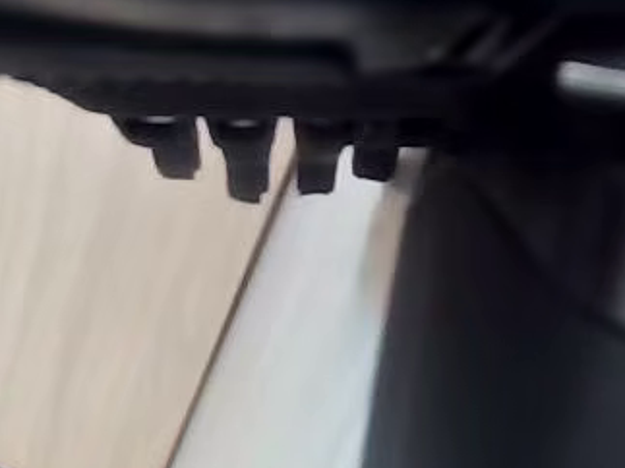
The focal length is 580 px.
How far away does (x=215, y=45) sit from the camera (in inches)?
2.84

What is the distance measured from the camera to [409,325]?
0.423 feet

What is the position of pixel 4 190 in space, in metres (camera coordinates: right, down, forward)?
(-0.305, -0.041, 0.565)

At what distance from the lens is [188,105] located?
0.083 metres

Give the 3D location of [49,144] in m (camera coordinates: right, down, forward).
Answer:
(-0.244, -0.082, 0.528)

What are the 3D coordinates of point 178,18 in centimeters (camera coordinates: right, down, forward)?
(-1.6, -2.6, 7.0)

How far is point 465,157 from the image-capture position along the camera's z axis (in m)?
0.086

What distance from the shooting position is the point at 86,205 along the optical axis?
547 millimetres

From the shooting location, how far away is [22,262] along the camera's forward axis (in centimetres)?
60.1

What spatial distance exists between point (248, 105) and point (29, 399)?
73.7 cm

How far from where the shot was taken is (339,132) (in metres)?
0.103

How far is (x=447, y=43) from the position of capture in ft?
0.247

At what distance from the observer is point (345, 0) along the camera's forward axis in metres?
0.070

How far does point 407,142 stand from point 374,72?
0.084 ft

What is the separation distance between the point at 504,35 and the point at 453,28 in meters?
0.039
